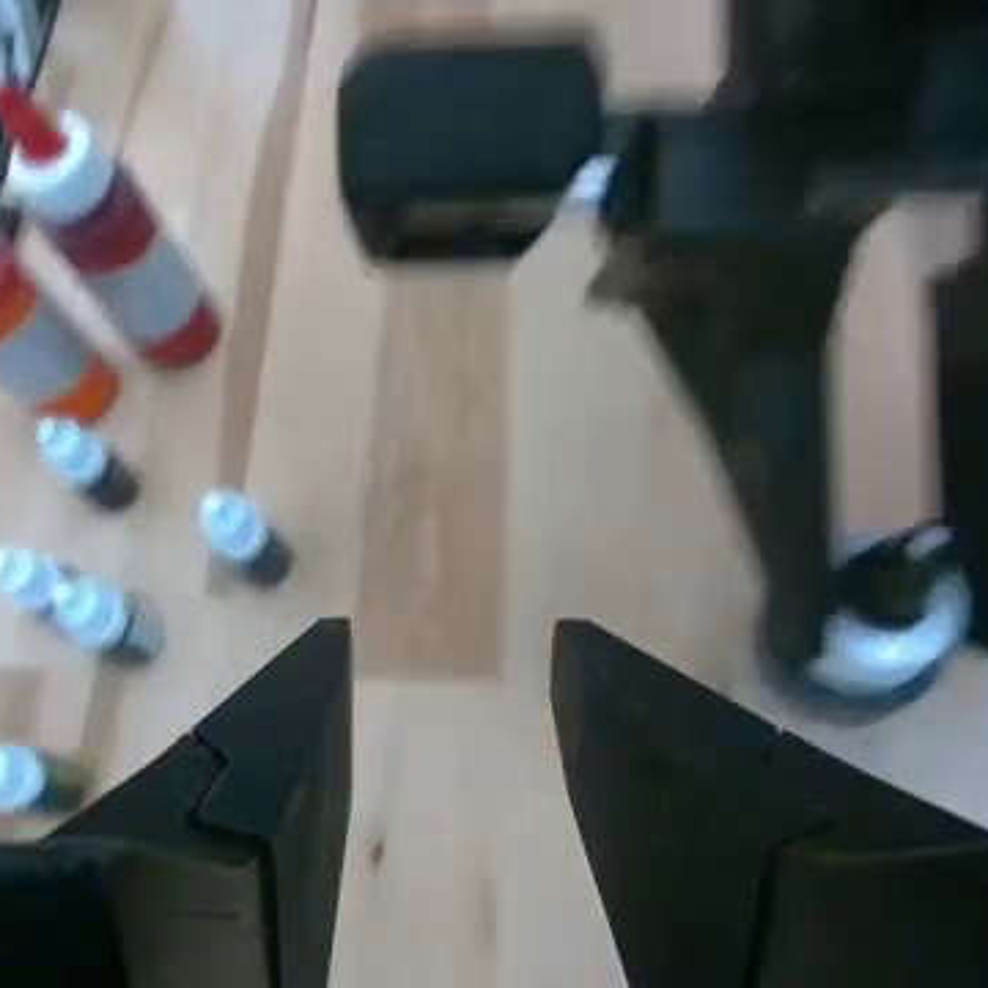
If the small bottle at 80,456 were removed, would the number of items to the left of the gripper, from the camera's view, go down?
Answer: yes
Which is nearer the left edge of the frame, the small bottle at 80,456 or the white cap at 234,525?
Answer: the small bottle
To tow the white cap at 234,525 further from the centre of the photo, which side of it should the rope be tied to, left or right?
Answer: left
